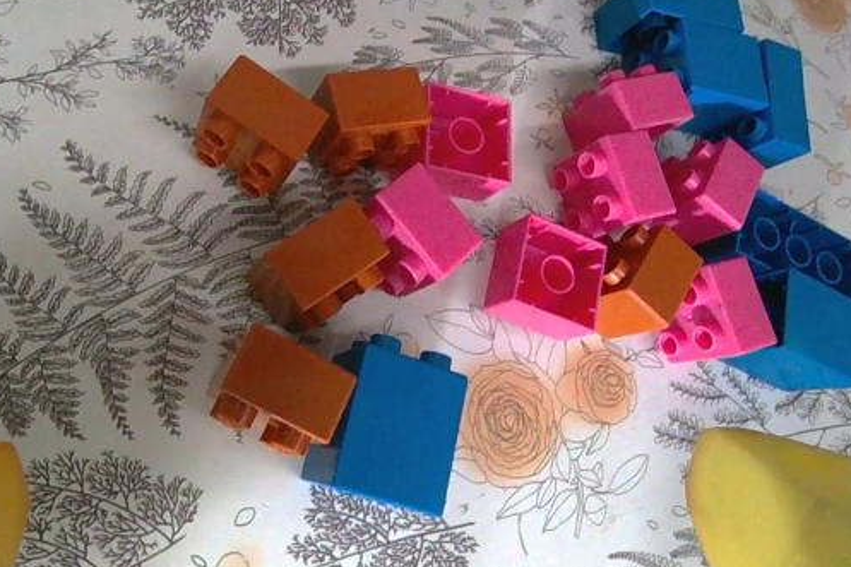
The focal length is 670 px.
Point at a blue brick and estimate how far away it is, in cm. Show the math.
Location: (398, 420)
Endpoints: (370, 499), (414, 358)
Apparent size = √((414 - 370)² + (499 - 358)²) = 148 px
Real size ≈ 3.8 cm
Distance = focal length · real size / apparent size = 670 · 3.8 / 148 = 17.2 cm
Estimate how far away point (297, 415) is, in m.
0.169
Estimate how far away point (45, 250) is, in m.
0.191
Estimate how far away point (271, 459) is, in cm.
19.4
